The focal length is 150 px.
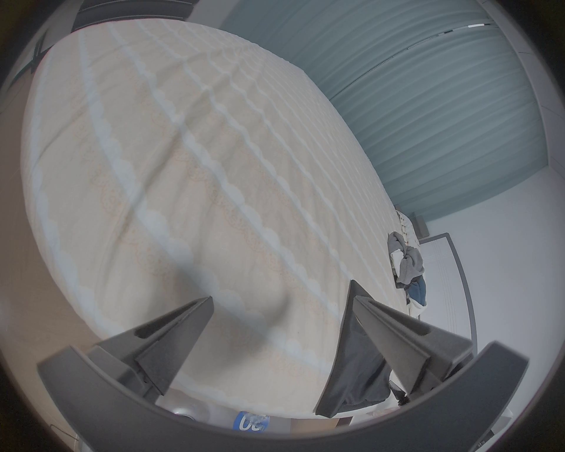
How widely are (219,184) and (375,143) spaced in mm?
1611

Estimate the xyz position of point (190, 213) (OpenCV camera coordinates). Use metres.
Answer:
(-0.073, -0.010, 0.111)

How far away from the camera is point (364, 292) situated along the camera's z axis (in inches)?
9.66

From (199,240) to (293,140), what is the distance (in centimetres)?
25.1

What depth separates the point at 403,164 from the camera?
1.187 metres

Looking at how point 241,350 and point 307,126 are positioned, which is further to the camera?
point 307,126

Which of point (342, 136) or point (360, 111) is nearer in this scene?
point (342, 136)

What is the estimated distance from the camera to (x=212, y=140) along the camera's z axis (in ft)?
0.477

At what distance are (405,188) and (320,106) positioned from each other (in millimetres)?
1365

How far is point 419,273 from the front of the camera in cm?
45.9

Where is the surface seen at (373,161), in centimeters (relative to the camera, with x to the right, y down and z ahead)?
(91.4, -64.7, 132.0)

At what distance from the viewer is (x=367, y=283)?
30.0 centimetres

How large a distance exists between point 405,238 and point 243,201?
1328 mm

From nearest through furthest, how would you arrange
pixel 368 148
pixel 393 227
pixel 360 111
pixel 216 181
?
1. pixel 216 181
2. pixel 393 227
3. pixel 360 111
4. pixel 368 148

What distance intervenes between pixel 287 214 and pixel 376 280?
0.323 m

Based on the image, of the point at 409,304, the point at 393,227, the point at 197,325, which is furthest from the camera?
the point at 393,227

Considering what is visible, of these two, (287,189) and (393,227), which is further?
(393,227)

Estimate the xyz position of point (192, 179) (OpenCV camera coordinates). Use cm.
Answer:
(-7.9, -4.1, 12.0)

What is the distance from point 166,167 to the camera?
10.6cm

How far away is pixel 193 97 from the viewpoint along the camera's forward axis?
14.0cm

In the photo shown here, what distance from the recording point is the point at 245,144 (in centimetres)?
17.8

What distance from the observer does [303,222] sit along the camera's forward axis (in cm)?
20.6

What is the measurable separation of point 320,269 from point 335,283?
0.133ft
